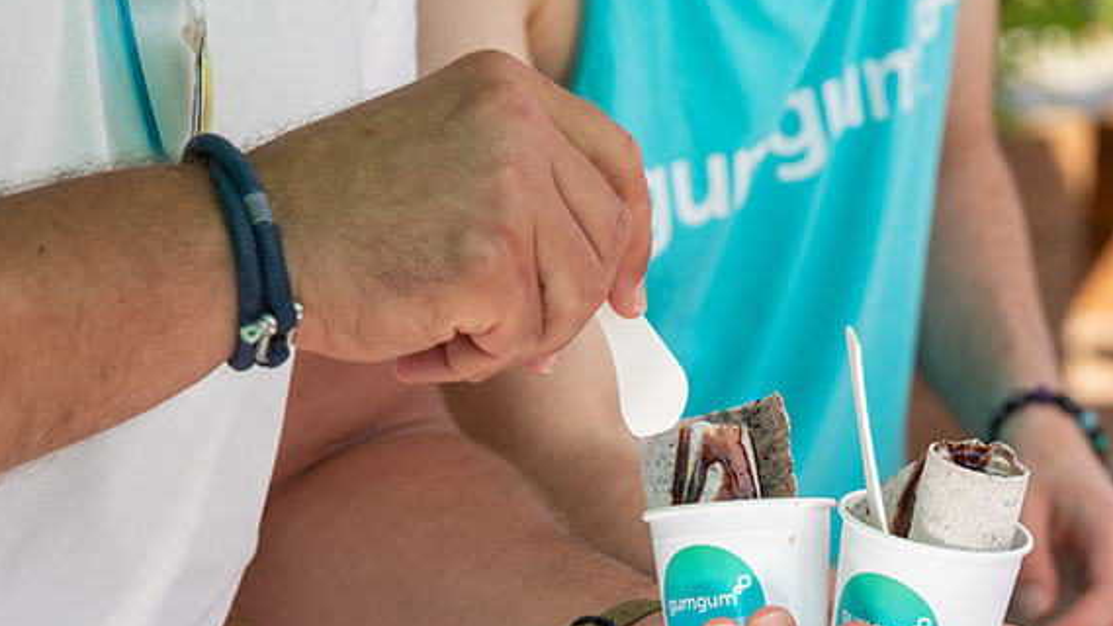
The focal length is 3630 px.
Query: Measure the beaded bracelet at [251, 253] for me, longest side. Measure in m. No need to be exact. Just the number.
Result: 0.07
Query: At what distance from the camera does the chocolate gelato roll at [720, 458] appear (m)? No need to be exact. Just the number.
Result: 1.12
